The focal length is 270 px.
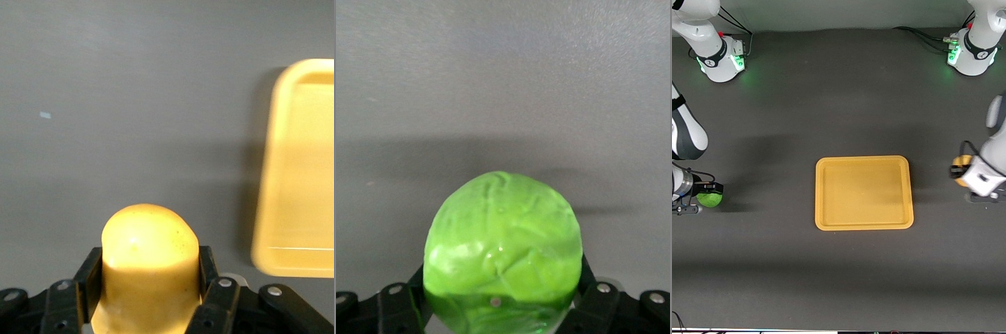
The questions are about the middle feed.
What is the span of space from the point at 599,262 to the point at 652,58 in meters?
0.149

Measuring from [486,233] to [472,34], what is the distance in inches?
5.28

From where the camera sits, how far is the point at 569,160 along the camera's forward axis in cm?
18.5

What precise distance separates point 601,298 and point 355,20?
8.39 inches

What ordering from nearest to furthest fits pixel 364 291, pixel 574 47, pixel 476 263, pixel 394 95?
pixel 476 263 → pixel 574 47 → pixel 394 95 → pixel 364 291

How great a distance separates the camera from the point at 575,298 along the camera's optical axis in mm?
120

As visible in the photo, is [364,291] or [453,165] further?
[364,291]

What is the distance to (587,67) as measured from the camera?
0.169 metres

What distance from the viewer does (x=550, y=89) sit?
0.575ft

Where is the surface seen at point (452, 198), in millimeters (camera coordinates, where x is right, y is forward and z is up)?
(-21, 116, -13)

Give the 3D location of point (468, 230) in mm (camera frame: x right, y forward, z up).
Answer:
(-12, 97, -23)

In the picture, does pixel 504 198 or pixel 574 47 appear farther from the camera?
pixel 574 47

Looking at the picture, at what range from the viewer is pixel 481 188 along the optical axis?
112 mm

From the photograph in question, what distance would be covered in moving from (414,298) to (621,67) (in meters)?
0.171

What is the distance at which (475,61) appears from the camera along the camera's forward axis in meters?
0.177

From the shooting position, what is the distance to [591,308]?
9.4 centimetres

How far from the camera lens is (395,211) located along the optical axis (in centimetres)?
21.2

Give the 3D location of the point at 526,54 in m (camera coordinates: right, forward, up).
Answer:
(0.016, 0.172, 0.072)

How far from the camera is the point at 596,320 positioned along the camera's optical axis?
83 mm

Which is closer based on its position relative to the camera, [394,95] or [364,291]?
[394,95]

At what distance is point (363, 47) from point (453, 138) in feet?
0.273

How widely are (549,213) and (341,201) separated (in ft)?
0.596

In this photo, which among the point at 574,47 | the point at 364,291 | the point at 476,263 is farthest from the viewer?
the point at 364,291
